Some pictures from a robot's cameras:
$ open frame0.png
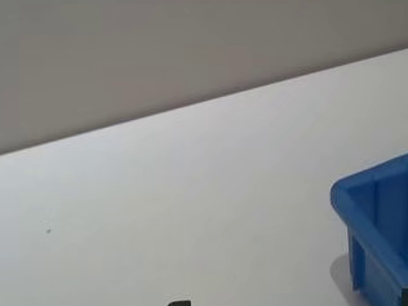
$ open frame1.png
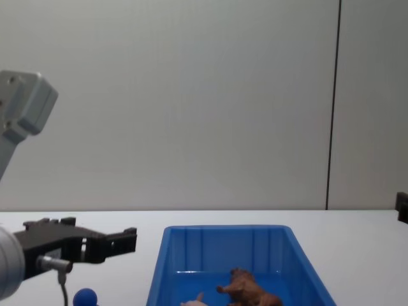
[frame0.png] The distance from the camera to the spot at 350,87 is 19.8 inches.
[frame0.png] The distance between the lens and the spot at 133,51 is 19.4 inches.
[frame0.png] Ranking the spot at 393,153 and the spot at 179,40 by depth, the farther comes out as the spot at 179,40.
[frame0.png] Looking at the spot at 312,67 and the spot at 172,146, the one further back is the spot at 312,67.
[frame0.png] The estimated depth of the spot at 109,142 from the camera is 19.1 inches.
